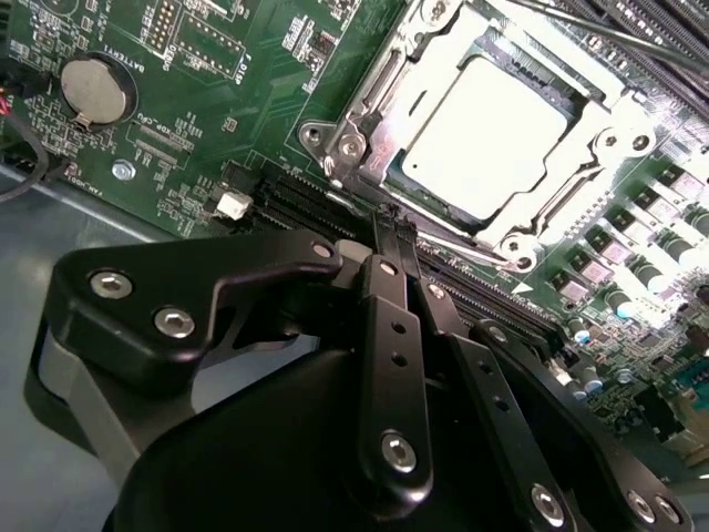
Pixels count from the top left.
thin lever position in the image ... (468, 253)
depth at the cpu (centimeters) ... 13.8
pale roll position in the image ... not found
